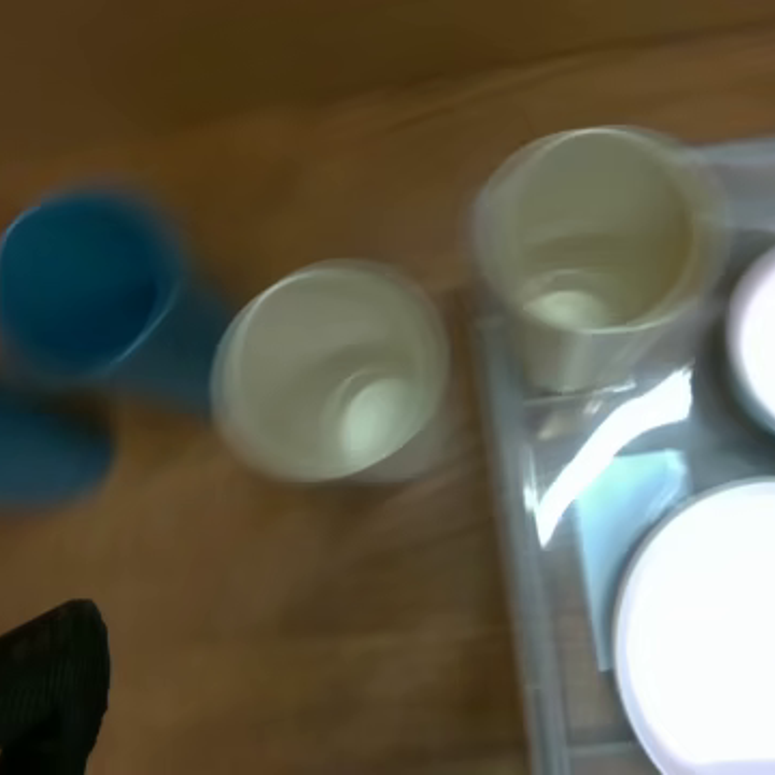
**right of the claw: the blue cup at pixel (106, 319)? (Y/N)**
N.

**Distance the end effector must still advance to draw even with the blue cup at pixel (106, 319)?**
30.5 cm.

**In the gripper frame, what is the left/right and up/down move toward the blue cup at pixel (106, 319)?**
20.1 cm left, 6.7 cm down.

